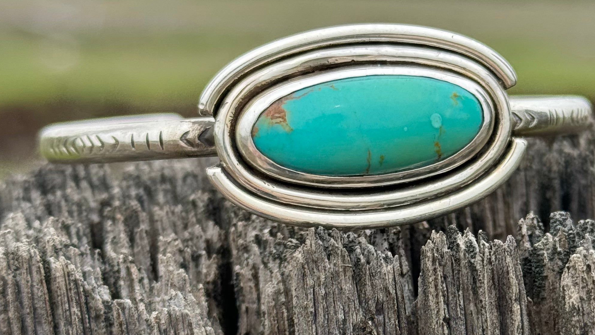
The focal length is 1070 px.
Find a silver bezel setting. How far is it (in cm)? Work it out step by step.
Position in the image: (359, 61)
Edge pixels: (213, 134), (512, 119)
Span in the image = sqrt((512 - 213)^2 + (134 - 119)^2) = 299 px
True span ≈ 3.1 cm
Depth = focal length * true span / span in the image = 1070 * 3.1 / 299 = 11.1 cm
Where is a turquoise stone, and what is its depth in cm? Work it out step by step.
Position in the image: (367, 125)
Edge pixels: (251, 135), (484, 116)
Span in the image = sqrt((484 - 251)^2 + (135 - 116)^2) = 234 px
True span ≈ 2.4 cm
Depth = focal length * true span / span in the image = 1070 * 2.4 / 234 = 11.0 cm
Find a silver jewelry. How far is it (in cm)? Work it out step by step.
Position in the image: (345, 125)
Edge pixels: (40, 145), (588, 111)
Span in the image = sqrt((588 - 40)^2 + (145 - 111)^2) = 549 px
True span ≈ 5.7 cm
Depth = focal length * true span / span in the image = 1070 * 5.7 / 549 = 11.1 cm
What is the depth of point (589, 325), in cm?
9.3
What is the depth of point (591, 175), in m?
0.114
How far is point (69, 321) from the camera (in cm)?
9.3
